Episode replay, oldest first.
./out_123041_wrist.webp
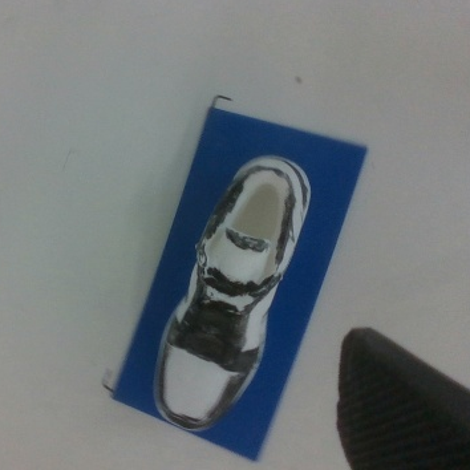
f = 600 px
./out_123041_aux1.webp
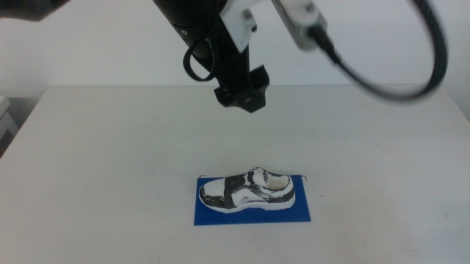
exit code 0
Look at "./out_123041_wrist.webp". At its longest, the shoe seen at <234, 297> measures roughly 17 centimetres.
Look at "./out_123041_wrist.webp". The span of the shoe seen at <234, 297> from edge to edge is 5 centimetres.
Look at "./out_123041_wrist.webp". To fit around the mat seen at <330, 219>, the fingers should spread 10 centimetres.
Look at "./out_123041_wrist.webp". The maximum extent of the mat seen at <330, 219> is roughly 19 centimetres.
